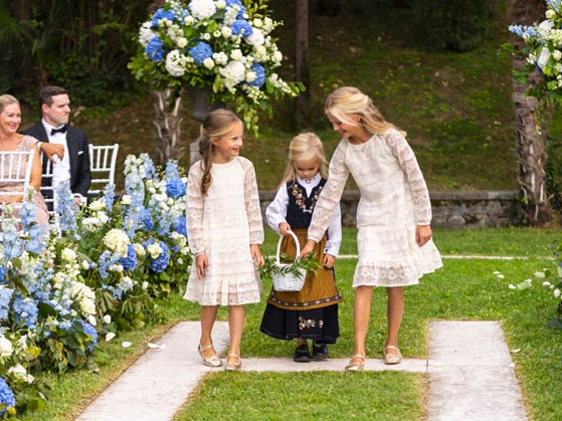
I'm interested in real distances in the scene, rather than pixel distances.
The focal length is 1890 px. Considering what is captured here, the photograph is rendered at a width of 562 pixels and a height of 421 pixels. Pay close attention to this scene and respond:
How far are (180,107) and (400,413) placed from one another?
15292 mm

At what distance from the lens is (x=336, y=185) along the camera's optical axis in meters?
10.6

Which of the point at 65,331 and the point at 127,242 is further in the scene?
the point at 127,242

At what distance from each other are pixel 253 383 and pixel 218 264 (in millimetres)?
1011

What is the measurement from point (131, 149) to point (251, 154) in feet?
5.97

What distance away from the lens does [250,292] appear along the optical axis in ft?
35.1

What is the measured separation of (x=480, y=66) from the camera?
30466 mm

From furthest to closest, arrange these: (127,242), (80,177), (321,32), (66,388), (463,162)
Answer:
(321,32)
(463,162)
(80,177)
(127,242)
(66,388)

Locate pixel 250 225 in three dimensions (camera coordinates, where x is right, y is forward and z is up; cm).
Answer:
(-17, 1086, -9)

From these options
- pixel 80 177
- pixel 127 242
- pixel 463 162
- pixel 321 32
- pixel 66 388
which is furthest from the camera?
pixel 321 32

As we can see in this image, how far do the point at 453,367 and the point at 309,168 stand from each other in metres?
1.51

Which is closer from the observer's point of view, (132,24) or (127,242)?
(127,242)

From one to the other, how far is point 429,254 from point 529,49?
109 inches

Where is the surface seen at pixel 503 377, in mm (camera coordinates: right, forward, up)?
(1166, 9911, -876)

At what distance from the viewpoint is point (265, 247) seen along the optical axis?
1997 cm

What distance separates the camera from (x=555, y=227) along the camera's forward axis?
23.2 m

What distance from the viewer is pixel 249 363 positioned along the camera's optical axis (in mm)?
10813

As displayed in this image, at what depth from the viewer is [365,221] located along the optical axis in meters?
10.6

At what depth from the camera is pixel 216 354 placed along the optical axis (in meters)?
10.9

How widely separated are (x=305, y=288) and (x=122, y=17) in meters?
18.5

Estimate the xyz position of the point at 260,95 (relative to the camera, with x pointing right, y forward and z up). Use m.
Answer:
(-0.16, 15.44, 0.94)

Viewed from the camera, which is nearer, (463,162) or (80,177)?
(80,177)

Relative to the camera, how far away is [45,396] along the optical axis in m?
9.23
